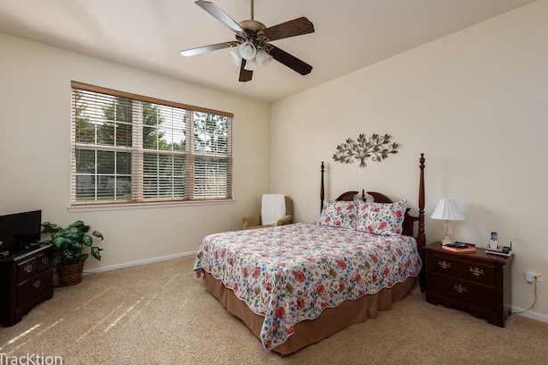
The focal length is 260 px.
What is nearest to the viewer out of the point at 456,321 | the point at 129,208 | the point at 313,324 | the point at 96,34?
the point at 313,324

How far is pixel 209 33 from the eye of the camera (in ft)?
9.44

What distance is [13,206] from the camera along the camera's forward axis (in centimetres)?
294

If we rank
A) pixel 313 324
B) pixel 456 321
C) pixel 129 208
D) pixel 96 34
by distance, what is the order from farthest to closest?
pixel 129 208 → pixel 96 34 → pixel 456 321 → pixel 313 324

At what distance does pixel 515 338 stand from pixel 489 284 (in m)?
0.41

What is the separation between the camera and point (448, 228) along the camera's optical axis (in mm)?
2894

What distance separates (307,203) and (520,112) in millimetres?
2937

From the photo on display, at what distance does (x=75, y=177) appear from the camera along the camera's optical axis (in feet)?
11.1

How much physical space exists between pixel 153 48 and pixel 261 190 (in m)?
3.02

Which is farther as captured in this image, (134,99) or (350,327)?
(134,99)

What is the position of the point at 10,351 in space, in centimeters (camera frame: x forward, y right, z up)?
(187, -192, -123)

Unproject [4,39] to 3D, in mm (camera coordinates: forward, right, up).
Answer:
(2889, -3008, 1595)

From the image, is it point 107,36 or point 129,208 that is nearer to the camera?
point 107,36

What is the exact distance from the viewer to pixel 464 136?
2.87m

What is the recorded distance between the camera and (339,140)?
4.14 m

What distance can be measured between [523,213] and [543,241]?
0.28 metres

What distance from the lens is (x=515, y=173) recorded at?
2546 mm

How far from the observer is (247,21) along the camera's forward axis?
2.06 m

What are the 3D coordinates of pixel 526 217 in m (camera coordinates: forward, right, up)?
(2.49, 2.36, -0.33)

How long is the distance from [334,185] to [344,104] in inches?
50.3

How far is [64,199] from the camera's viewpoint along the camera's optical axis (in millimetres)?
3256

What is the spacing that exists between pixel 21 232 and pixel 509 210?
4.87 meters

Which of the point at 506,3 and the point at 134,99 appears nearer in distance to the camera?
the point at 506,3
